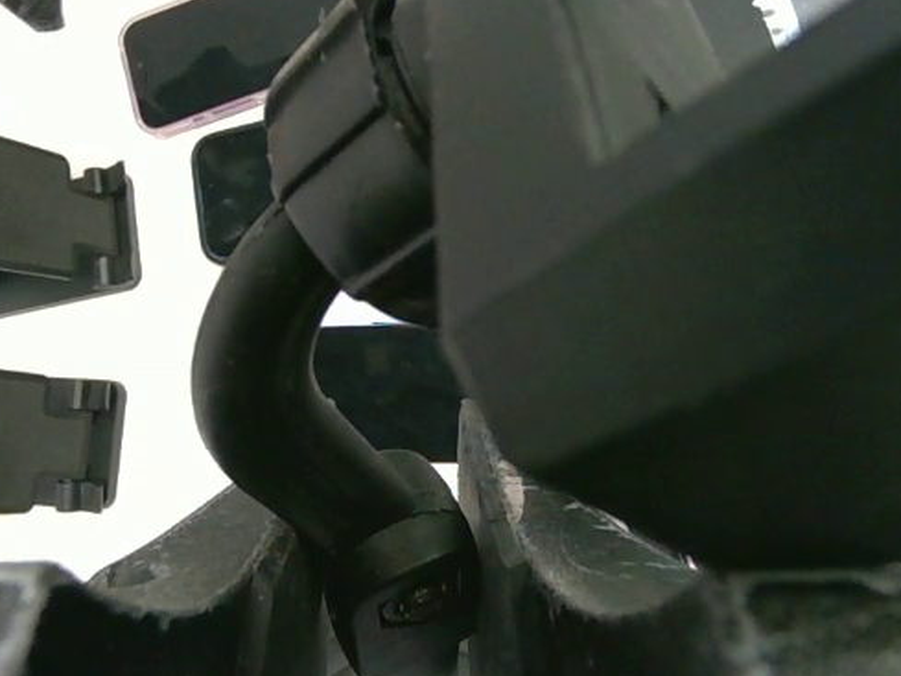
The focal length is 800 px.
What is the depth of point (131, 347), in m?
0.44
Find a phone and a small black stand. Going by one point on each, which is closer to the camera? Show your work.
Phone: at (210, 45), depth ≈ 45.3 cm
Small black stand: at (10, 431), depth ≈ 38.8 cm
Comparison: 38.8 < 45.3
Answer: small black stand
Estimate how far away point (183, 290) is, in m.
0.44
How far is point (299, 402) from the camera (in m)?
0.09
